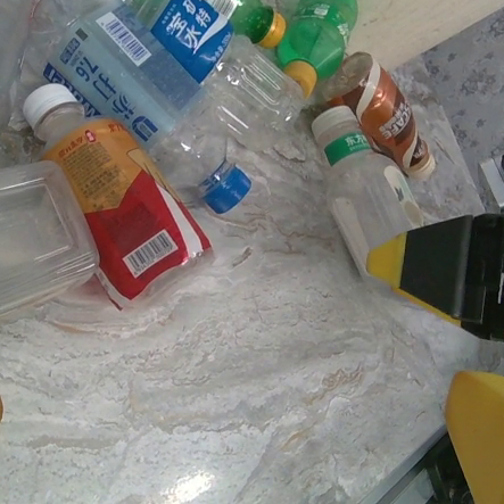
Operator: Compared with the green label at pixel [354, 142], does the white cap at pixel [51, 94] need the focus ring turned more toward minimum focus?
Robot: yes
Operator: If this photo were flipped left-to-right, would the white cap at pixel [51, 94] appear to the left or right of the green label at pixel [354, 142]?
Robot: right
Operator: To grab the white cap at pixel [51, 94] from the side while staying clear of the green label at pixel [354, 142], approach from its right or left side, camera's view?
Robot: left
Operator: Suppose a cable pulls the green label at pixel [354, 142] and the white cap at pixel [51, 94] toward the lens at the same speed. Does the white cap at pixel [51, 94] arrive first?
Robot: yes
